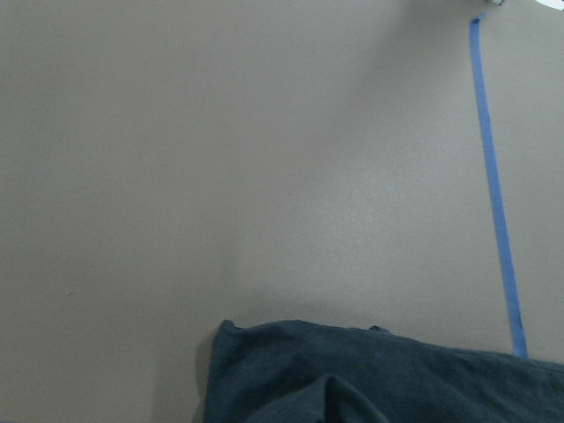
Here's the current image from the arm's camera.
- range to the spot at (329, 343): 22.1 cm
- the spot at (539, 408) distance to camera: 23.8 cm
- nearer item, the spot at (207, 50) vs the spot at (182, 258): the spot at (182, 258)
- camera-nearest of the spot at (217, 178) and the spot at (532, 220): the spot at (217, 178)
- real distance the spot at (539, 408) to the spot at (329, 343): 13.4 cm
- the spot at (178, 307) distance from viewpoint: 22.2 cm
